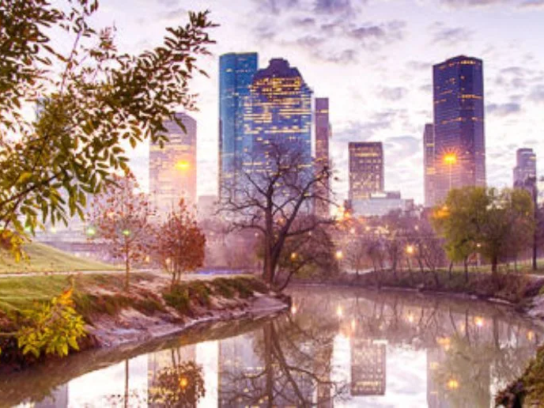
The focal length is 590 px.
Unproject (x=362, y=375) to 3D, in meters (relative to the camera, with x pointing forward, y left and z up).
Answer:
(21.16, -3.29, -6.22)

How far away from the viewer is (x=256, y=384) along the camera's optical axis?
64.2 feet

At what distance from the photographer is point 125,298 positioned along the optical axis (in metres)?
31.3

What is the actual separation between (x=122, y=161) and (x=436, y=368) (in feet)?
65.9

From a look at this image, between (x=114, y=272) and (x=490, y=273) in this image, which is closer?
(x=114, y=272)

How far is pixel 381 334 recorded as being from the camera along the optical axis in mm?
32416

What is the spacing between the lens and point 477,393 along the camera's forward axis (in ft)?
59.4

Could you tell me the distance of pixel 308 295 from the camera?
60.9m

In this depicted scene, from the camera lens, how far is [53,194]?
16.0 ft

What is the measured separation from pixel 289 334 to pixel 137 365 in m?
11.4

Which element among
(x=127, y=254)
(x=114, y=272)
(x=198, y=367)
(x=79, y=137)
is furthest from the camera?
(x=114, y=272)

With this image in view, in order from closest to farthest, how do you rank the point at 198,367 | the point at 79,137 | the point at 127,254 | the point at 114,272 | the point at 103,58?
the point at 79,137, the point at 103,58, the point at 198,367, the point at 127,254, the point at 114,272

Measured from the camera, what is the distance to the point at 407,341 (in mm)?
29991

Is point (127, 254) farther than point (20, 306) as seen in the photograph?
Yes

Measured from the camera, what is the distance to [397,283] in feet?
239

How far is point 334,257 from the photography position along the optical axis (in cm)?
5740

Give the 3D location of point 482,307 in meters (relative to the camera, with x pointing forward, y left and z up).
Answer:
(47.11, -17.27, -8.47)

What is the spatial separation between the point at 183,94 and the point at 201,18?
28.7 inches

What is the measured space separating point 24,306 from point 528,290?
39.1 metres

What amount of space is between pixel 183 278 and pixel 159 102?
39.8 metres

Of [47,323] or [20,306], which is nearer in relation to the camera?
[47,323]

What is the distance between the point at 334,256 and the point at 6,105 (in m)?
53.5

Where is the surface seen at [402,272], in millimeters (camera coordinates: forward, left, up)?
(75349, -17015, -8892)
